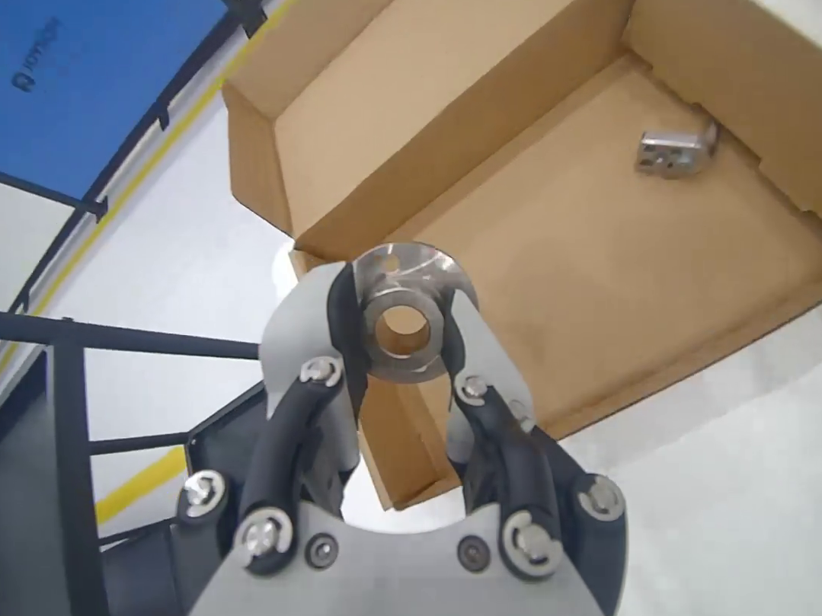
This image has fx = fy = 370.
**Determine whether the bracket at (x=676, y=150) is wider than 13 mm. (yes/no)**
yes

**I want the one farther from the camera, the bracket at (x=676, y=150) or the table at (x=738, y=490).**
the bracket

**Can you tell how far the box at (x=570, y=260) is from the camera, in millimeters?**
245 mm

